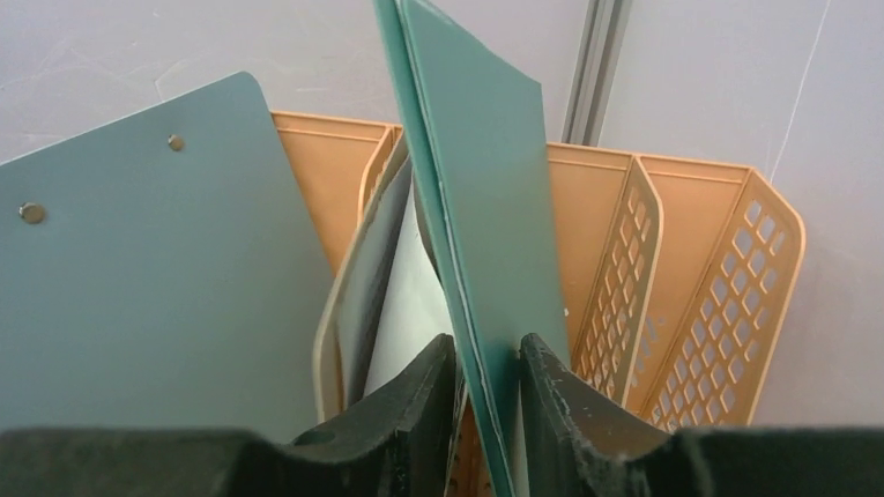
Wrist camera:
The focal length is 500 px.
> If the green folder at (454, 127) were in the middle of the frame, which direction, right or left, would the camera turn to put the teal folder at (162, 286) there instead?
left
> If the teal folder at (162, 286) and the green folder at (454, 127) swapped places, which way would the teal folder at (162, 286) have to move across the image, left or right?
right
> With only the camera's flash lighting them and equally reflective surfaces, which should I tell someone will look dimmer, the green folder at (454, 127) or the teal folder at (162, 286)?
the teal folder
